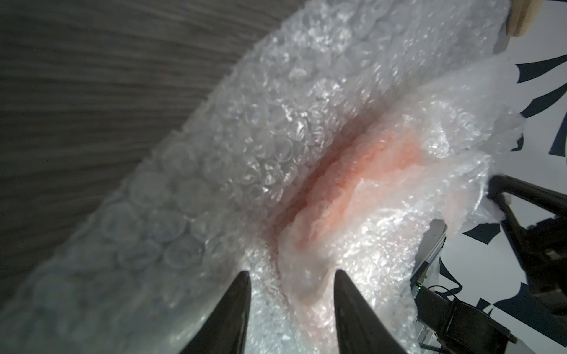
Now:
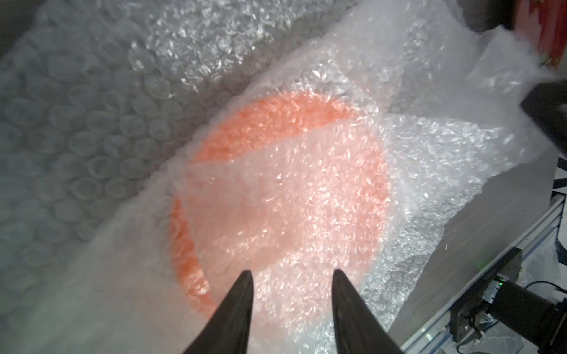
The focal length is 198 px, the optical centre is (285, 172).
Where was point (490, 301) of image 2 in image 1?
[413, 301]
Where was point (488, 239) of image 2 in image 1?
[415, 257]
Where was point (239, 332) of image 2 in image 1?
on the gripper
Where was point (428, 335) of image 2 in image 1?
hidden
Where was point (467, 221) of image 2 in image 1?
hidden
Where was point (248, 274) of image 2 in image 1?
on the gripper
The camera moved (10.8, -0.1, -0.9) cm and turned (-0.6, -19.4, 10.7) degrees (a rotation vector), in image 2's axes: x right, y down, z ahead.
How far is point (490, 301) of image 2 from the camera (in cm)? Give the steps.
In image 1: (413, 301)
Lens distortion: small, but non-square pixels can throw off triangulation
Depth by eye ≈ 31.0 cm
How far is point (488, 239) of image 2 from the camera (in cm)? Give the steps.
In image 1: (415, 257)
Lens distortion: small
Without the rotation = (415, 257) rotated by (0.6, 19.4, -10.7) degrees = (566, 244)
Parallax in x = 566 − 488 = 78 px
Pixels from centre = 566 − 285 = 281 px
Depth = (focal length × move right − pixels from centre × move ahead) ÷ parallax = (198 × 10.8 − 281 × (-0.9)) ÷ 78 = (2138.4 − (-252.9)) ÷ 78 = 2391.3 ÷ 78 = 30.7 cm
